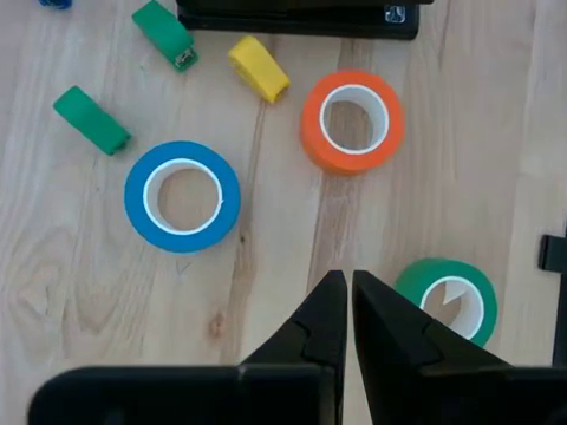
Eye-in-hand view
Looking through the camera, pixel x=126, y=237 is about 23.6 centimeters away.
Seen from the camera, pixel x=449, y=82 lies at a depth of 25.8 centimeters.
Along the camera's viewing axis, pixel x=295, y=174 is 24.7 centimeters out.
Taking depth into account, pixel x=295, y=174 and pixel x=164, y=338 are 12.9 centimeters apart.
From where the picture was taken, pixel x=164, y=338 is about 23.6 centimeters away.
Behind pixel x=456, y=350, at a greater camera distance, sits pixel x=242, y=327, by 18.0 centimeters.
